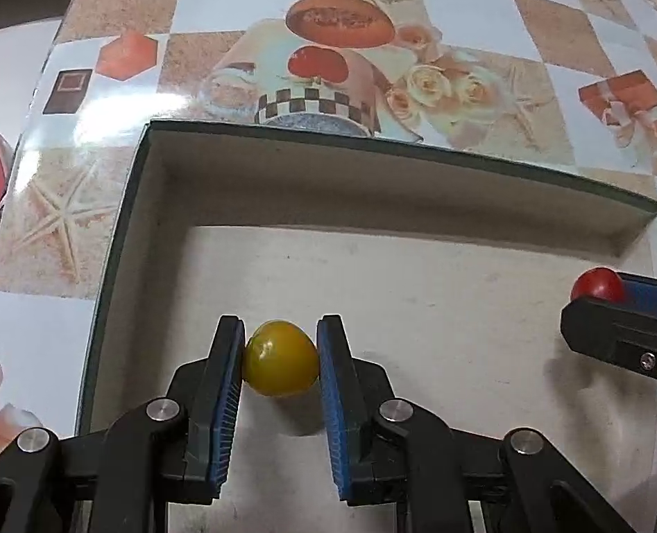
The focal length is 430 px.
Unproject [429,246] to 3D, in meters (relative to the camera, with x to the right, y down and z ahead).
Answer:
(0.038, -0.007, 0.158)

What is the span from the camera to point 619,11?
23.2cm

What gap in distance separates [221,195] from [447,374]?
0.342 feet

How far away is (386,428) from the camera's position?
7.9 centimetres

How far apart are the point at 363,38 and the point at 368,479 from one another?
18.2 cm

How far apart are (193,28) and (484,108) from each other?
0.143 metres

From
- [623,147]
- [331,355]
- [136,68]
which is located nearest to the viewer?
[331,355]

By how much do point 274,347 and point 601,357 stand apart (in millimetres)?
99

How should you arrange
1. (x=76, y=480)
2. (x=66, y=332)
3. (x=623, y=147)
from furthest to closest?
(x=623, y=147) > (x=66, y=332) > (x=76, y=480)

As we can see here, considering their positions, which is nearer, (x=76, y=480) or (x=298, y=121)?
(x=76, y=480)

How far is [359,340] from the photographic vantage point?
0.477 feet

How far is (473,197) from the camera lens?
0.505ft

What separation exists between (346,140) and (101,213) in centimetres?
9.5

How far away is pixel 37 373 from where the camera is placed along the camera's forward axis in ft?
0.417

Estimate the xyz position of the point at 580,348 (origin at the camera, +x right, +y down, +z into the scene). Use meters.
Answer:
(0.082, 0.028, 0.120)

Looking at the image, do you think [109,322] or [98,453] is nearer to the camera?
[98,453]

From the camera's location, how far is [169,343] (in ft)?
0.446

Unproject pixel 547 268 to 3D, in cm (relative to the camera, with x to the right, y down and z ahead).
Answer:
(9.2, 0.3, 16.3)

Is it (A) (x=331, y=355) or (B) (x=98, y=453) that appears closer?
(B) (x=98, y=453)

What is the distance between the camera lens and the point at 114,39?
0.164m

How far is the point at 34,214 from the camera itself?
14.0cm

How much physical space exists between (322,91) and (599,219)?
13.4 centimetres

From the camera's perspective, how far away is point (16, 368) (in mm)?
126
